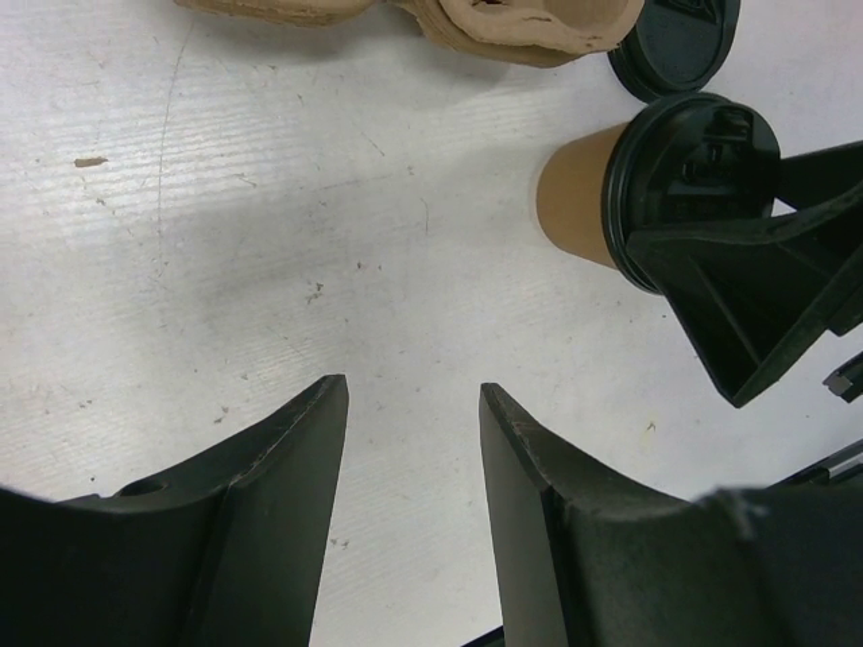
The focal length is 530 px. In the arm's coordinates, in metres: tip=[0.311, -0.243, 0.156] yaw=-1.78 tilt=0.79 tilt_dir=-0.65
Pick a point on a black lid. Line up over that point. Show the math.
Black lid: at (678, 43)
Where the gripper would land: (316, 315)
Error right in the image ~ 0.212 m
Error up in the image ~ 0.152 m
Image right, in the arm's axes = (cos(yaw), sin(yaw)) = (cos(-1.78), sin(-1.78)) = (-0.208, -0.978)
Image up, in the arm's axes = (-sin(yaw), cos(yaw)) = (0.978, -0.208)
Move = error right * image right + error up * image up = 0.212 * (-0.208, -0.978) + 0.152 * (0.978, -0.208) = (0.105, -0.239) m
Goal = tip + move = (0.311, -0.243) + (0.105, -0.239) = (0.416, -0.482) m
Length of the move = sqrt(0.105**2 + (-0.239)**2) = 0.261 m
Lined up before the move (within 0.02 m)? 0.261 >= 0.02, so no
